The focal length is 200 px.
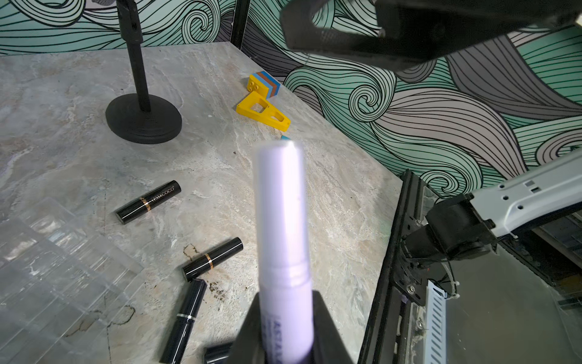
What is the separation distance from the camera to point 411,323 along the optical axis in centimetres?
33.7

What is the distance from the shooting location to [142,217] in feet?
0.903

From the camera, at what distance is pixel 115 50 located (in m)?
0.442

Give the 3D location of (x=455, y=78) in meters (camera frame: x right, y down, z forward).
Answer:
(0.411, -0.244, 0.496)

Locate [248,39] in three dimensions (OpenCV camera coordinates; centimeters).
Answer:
(-13.7, -48.3, 72.1)

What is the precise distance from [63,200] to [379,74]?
27.43 inches

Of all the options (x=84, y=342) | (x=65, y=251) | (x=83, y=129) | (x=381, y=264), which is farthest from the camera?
(x=381, y=264)

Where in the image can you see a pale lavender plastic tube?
(280, 220)

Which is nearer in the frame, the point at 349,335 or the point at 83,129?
the point at 349,335

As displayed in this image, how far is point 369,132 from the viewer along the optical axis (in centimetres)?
66.0

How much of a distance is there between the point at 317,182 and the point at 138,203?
323mm

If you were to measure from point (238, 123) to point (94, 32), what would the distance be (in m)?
0.342

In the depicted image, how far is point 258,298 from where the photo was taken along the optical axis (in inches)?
3.31

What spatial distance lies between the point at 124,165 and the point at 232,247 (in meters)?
0.201

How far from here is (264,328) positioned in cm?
6.1

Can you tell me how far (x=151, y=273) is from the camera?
9.62 inches

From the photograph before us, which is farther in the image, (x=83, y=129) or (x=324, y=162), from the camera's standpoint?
(x=324, y=162)

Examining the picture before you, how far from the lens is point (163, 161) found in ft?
1.103
